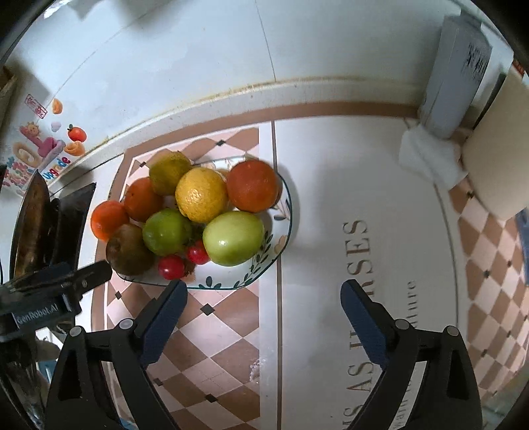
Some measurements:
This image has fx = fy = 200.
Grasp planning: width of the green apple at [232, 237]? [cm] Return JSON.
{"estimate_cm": 5.9}

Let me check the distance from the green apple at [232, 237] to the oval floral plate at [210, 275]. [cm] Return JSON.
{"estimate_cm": 6.2}

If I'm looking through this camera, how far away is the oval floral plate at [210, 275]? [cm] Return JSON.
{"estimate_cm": 21.4}

